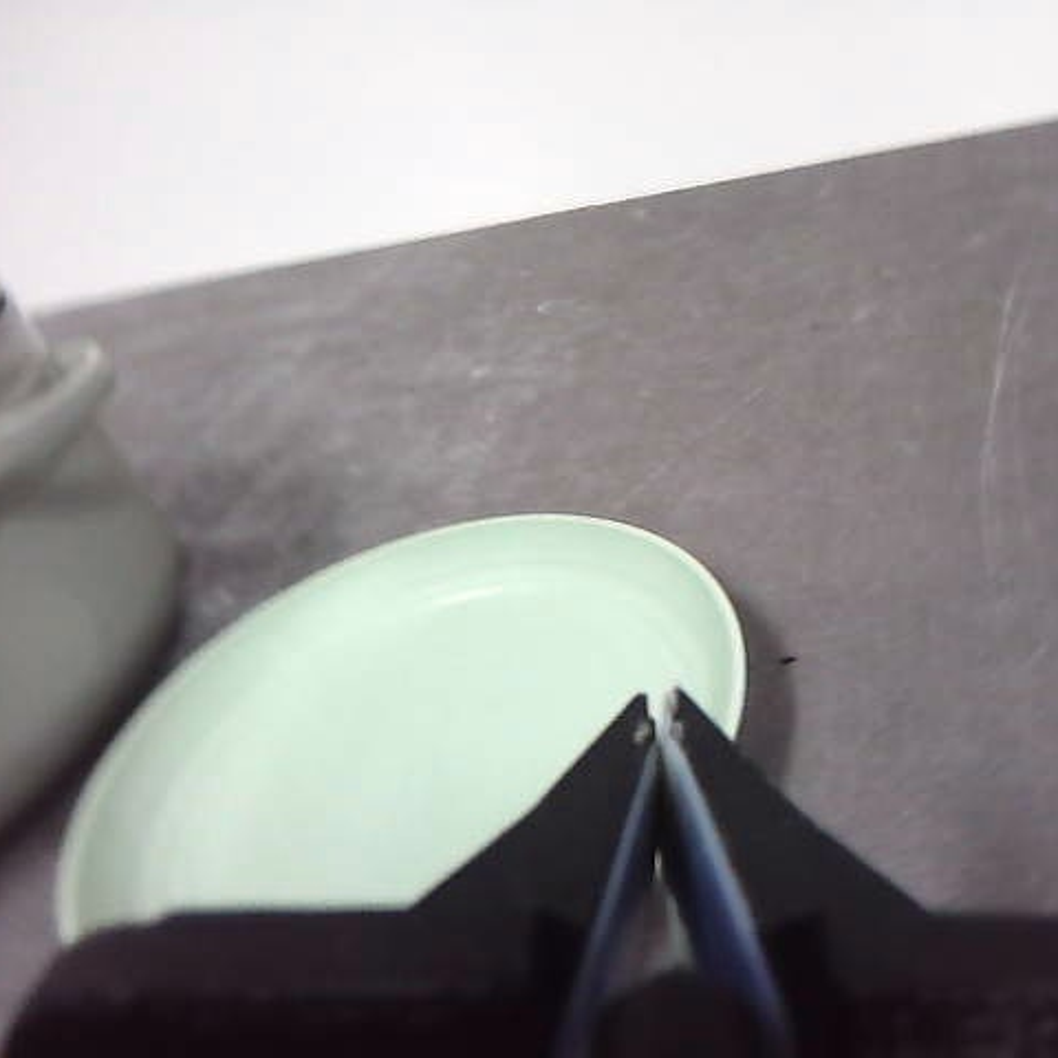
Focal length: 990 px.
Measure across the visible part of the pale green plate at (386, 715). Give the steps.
Real size ≈ 20.1 cm
Edge pixels: (57, 898), (697, 563)
Size in the image = √((697 - 57)² + (898 - 563)²) = 722 px
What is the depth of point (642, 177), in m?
0.768
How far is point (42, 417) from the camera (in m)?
0.289
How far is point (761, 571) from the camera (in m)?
0.353
